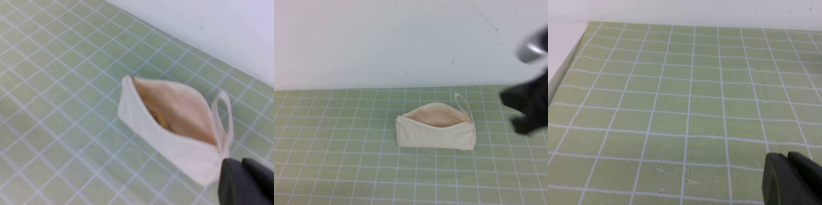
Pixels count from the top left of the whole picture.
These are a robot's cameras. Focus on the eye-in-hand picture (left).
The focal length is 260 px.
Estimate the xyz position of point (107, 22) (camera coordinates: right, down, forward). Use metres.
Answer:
(-0.069, -0.208, 0.632)

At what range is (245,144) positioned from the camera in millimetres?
468

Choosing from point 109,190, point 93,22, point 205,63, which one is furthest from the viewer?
point 93,22

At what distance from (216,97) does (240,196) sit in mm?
450

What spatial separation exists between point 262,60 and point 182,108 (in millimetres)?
201

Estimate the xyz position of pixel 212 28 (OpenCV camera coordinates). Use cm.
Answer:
(15.6, -16.3, 53.3)

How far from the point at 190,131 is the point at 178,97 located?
7.2cm

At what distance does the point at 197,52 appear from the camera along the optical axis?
0.585 metres

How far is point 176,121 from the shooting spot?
18.62 inches

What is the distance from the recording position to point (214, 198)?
0.418 metres

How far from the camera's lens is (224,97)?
0.517 m

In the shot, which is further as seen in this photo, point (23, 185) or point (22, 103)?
point (22, 103)

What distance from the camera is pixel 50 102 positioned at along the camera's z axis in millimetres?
510

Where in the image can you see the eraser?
(159,119)

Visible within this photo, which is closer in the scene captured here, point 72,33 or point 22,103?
point 22,103

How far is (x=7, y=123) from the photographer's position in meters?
0.484

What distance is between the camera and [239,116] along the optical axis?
0.499 meters

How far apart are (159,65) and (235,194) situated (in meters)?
0.490
